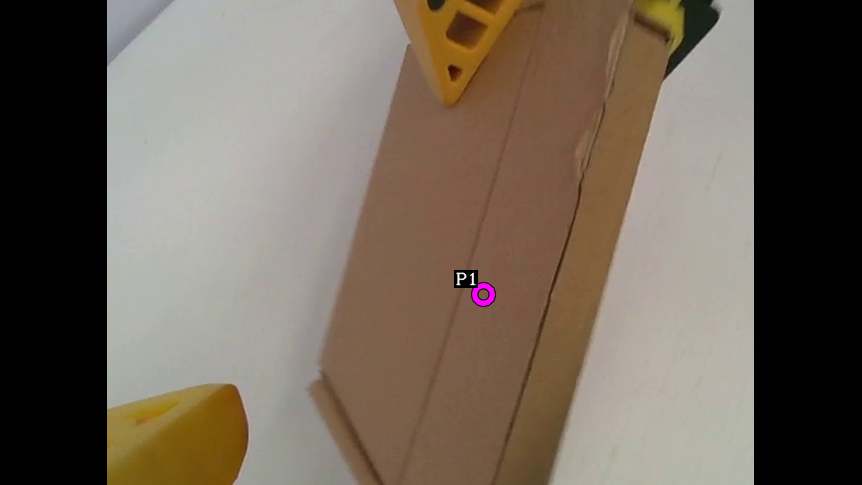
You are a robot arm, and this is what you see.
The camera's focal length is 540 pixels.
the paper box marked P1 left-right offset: Left: 0.8 cm.
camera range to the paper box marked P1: 12.7 cm.
